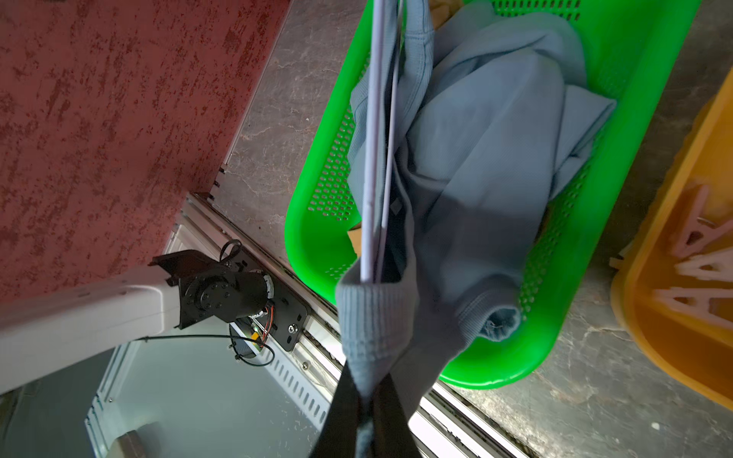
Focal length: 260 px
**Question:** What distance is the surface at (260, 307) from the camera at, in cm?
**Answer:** 38.9 cm.

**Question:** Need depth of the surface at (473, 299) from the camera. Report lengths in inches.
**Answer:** Around 7.7 in.

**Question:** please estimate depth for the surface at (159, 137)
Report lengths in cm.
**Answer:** The camera is 49.3 cm from the surface at (159, 137).

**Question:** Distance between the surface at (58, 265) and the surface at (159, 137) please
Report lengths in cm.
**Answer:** About 27.3 cm.

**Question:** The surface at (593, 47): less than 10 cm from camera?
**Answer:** No

